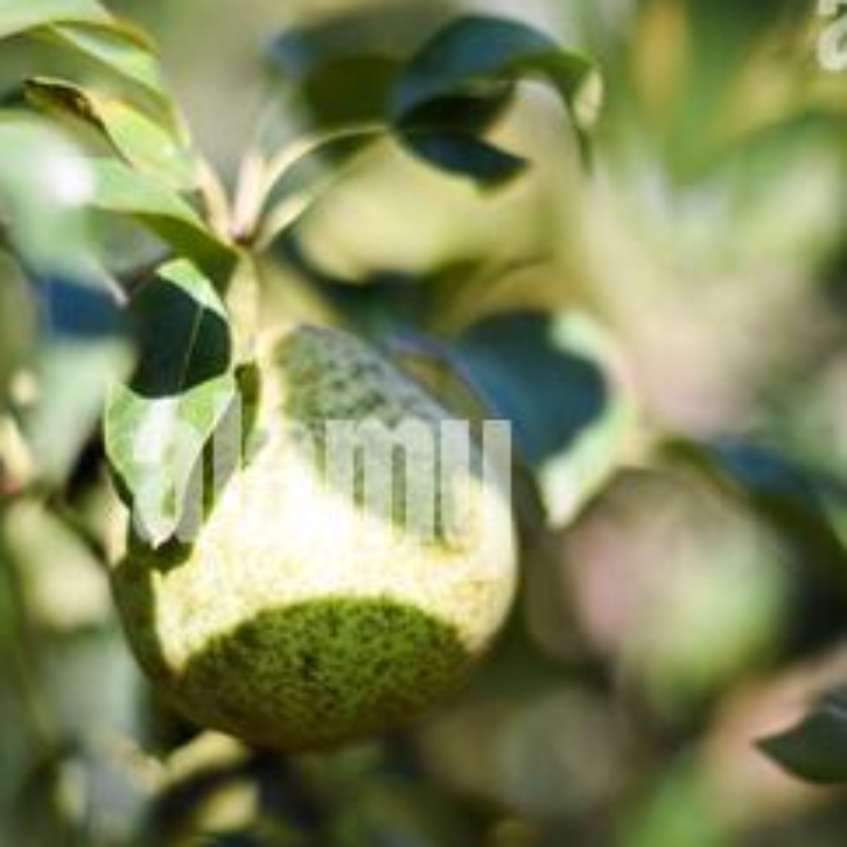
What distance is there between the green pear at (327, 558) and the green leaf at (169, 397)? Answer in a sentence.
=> From the green pear at (327, 558) to the green leaf at (169, 397) it is 0.049 m.
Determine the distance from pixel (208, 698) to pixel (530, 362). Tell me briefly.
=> Pixel (208, 698) and pixel (530, 362) sit about 0.118 m from each other.
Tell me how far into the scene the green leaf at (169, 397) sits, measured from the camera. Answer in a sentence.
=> As far as I can tell, the green leaf at (169, 397) is 0.568 m from the camera.
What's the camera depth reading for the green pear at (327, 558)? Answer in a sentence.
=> The green pear at (327, 558) appears at a camera distance of 0.599 m.
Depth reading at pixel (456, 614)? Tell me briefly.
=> The distance from the camera to pixel (456, 614) is 0.613 m.
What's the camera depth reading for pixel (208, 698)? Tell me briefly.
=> From the lens, pixel (208, 698) is about 0.613 m away.
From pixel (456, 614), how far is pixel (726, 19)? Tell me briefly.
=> The distance from pixel (456, 614) to pixel (726, 19) is 0.156 m.
